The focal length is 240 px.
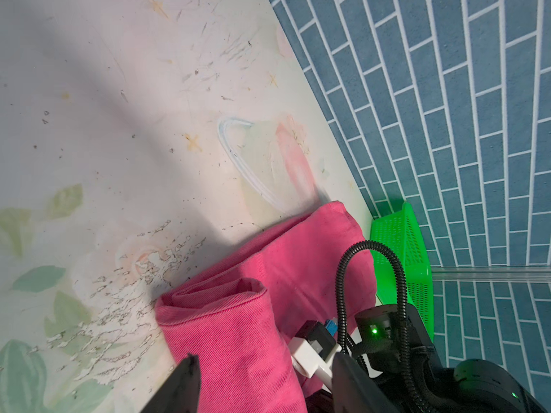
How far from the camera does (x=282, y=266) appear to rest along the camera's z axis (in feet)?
1.12

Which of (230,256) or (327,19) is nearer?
(230,256)

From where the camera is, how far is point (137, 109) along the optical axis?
0.756ft

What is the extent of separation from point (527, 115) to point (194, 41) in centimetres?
59.8

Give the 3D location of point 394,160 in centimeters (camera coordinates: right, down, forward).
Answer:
(30.2, -10.6, 63.7)

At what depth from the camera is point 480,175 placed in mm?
594

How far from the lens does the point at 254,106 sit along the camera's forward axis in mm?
370

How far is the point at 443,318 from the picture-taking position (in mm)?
790

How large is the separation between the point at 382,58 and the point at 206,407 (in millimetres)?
584

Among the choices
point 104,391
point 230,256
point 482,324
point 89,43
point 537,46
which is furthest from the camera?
point 482,324

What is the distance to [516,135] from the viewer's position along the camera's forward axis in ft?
1.69

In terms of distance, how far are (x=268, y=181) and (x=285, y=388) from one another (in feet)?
0.81

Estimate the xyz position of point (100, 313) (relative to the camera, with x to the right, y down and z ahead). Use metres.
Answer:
(-0.138, 0.079, 0.180)

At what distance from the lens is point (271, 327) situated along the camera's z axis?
0.21 m

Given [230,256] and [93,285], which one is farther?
[230,256]

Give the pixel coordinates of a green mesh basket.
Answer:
(410,259)

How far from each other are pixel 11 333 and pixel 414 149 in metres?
0.71

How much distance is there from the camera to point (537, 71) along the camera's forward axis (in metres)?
0.44
